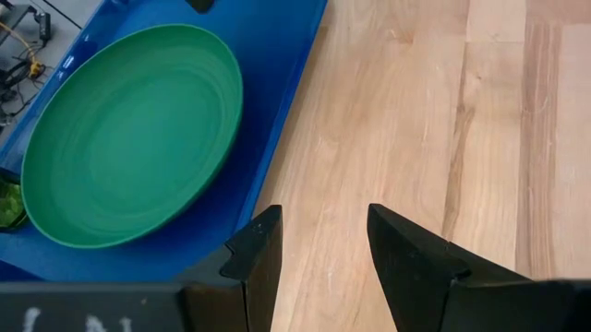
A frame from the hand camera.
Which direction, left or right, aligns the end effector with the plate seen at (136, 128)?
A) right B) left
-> B)
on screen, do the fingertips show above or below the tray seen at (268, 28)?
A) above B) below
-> B)
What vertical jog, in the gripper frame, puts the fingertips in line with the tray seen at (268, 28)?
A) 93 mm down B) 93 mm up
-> B)
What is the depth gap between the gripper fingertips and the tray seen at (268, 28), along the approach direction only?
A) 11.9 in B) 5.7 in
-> A)
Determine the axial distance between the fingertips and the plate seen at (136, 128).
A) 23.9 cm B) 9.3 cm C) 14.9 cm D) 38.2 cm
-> A)
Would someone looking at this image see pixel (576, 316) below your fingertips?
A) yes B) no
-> A)
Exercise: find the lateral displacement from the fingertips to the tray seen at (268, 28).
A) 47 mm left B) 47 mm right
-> A)
